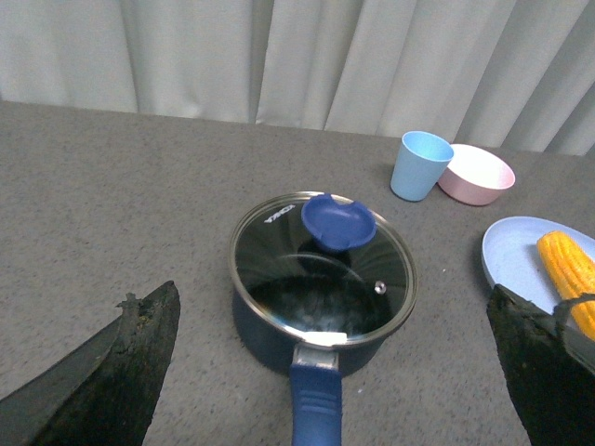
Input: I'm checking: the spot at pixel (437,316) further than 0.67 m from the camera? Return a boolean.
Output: false
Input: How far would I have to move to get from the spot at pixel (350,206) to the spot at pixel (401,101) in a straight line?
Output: about 0.424 m
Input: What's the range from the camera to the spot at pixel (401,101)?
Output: about 0.657 m
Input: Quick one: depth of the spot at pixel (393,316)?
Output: about 0.300 m
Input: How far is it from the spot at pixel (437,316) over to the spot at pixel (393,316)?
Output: about 0.142 m
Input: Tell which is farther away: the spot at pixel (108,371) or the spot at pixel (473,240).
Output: the spot at pixel (473,240)
